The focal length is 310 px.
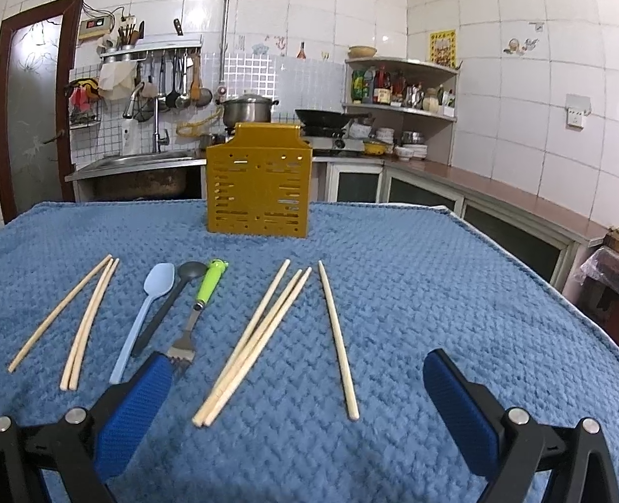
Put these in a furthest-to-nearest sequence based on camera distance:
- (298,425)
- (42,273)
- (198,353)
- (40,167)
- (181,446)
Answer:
(40,167)
(42,273)
(198,353)
(298,425)
(181,446)

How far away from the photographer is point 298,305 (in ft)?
0.95

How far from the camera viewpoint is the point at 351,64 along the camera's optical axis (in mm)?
1774

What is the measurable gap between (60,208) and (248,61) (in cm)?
146.2

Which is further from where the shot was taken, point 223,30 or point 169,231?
point 223,30

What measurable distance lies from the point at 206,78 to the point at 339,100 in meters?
0.88

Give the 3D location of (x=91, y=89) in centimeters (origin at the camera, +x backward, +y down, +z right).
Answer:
(-116.9, -90.1, -116.8)

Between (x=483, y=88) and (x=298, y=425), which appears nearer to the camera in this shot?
(x=298, y=425)

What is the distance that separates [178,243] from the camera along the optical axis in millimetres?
402

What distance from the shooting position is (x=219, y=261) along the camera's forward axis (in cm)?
33.1

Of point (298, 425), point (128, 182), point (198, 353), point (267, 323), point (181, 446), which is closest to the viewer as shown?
point (181, 446)

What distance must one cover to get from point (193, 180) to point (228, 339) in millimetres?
1187

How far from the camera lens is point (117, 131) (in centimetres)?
141.6

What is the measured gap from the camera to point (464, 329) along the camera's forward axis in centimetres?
26.4

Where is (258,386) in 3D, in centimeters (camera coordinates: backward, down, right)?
(-19.5, 9.3, -3.5)

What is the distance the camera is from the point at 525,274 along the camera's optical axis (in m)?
0.39

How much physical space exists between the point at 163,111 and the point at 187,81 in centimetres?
21.9

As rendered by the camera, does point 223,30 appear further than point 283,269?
Yes

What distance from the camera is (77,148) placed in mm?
1347

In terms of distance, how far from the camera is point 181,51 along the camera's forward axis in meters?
1.32

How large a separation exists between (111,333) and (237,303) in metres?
0.12

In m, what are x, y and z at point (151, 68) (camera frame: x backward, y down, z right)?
(-1.324, -1.049, -0.870)

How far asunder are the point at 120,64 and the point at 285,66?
996 mm
